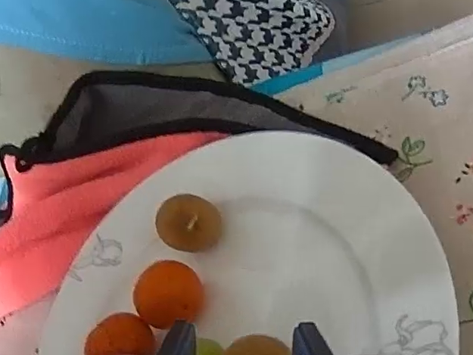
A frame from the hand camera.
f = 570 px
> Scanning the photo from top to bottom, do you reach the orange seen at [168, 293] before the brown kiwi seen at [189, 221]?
No
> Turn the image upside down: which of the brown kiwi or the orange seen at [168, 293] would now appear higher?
The orange
